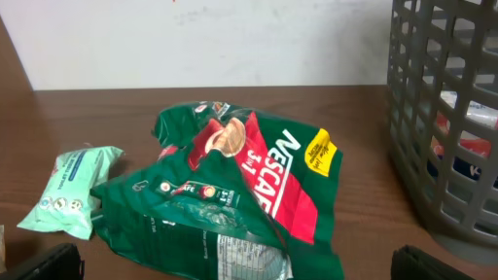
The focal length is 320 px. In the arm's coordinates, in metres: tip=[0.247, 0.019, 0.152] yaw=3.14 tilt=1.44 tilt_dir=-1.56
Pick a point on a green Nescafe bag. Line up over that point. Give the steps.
Green Nescafe bag: at (218, 217)
Spot straight below the gripper: below the picture
Gap right in the picture ≈ -0.019 m
Gap up in the picture ≈ 0.106 m
Picture right, in the arm's axes = (cos(yaw), sin(yaw)) = (cos(3.14), sin(3.14)) = (-1.000, 0.002)
Picture up, in the arm's axes = (-sin(yaw), cos(yaw)) = (-0.002, -1.000)
Move = gap right × picture right + gap up × picture up = -0.019 × (-1.000, 0.002) + 0.106 × (-0.002, -1.000) = (0.019, -0.106) m
New position = tip + move = (0.247, 0.019) + (0.019, -0.106) = (0.266, -0.087) m
Length of the move = √(0.019² + (-0.106)²) = 0.108 m
Lined up to begin with (within 0.02 m)? 0.108 ≥ 0.02, so no
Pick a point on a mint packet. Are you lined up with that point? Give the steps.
Mint packet: at (64, 207)
Spot straight below the gripper: below the picture
Gap right in the picture ≈ -0.188 m
Gap up in the picture ≈ 0.178 m
Picture right, in the arm's axes = (cos(yaw), sin(yaw)) = (cos(3.14), sin(3.14)) = (-1.000, 0.002)
Picture up, in the arm's axes = (-sin(yaw), cos(yaw)) = (-0.002, -1.000)
Move = gap right × picture right + gap up × picture up = -0.188 × (-1.000, 0.002) + 0.178 × (-0.002, -1.000) = (0.188, -0.178) m
New position = tip + move = (0.247, 0.019) + (0.188, -0.178) = (0.435, -0.159) m
Length of the move = √(0.188² + (-0.178)²) = 0.259 m
Lined up (within 0.02 m)? 0.259 ≥ 0.02, so no
